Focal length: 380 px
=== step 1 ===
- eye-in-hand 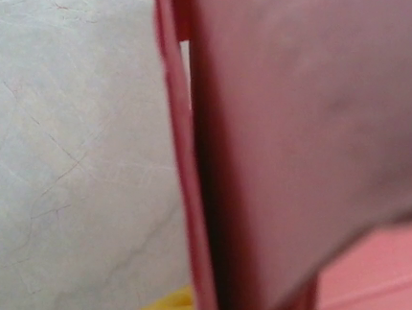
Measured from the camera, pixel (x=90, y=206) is 5 inches away.
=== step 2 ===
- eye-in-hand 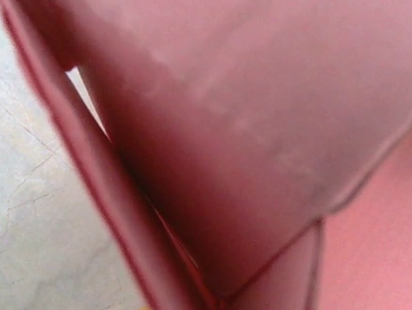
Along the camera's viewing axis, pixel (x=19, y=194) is 5 inches out.
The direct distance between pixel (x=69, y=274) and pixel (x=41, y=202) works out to 1 inch.
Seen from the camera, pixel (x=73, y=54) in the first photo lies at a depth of 6 inches.
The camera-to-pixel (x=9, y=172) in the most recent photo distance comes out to 5 inches.
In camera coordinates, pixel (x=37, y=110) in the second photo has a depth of 6 inches.
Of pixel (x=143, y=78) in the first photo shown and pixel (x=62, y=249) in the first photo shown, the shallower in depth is pixel (x=62, y=249) in the first photo shown.
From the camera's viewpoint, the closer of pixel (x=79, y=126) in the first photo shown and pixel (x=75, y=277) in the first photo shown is pixel (x=75, y=277) in the first photo shown.
